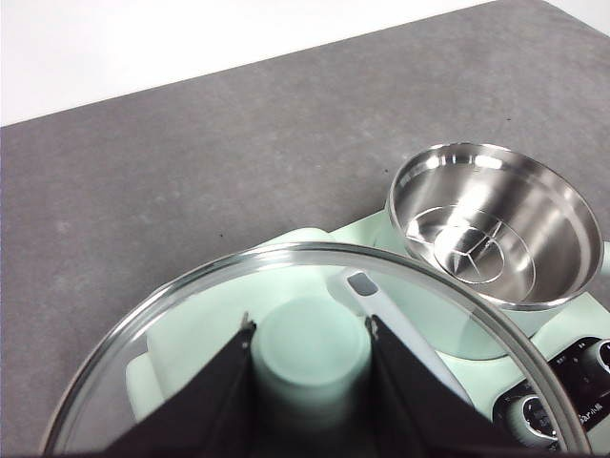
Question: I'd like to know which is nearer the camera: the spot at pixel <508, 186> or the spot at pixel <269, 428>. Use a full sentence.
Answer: Checking the spot at pixel <508, 186> against the spot at pixel <269, 428>, the one with less depth is the spot at pixel <269, 428>.

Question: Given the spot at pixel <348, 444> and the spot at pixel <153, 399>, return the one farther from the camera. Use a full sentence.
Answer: Between the spot at pixel <348, 444> and the spot at pixel <153, 399>, the object deeper in the scene is the spot at pixel <153, 399>.

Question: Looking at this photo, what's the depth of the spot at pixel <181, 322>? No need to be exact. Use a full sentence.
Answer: The range from the camera to the spot at pixel <181, 322> is 18 cm.

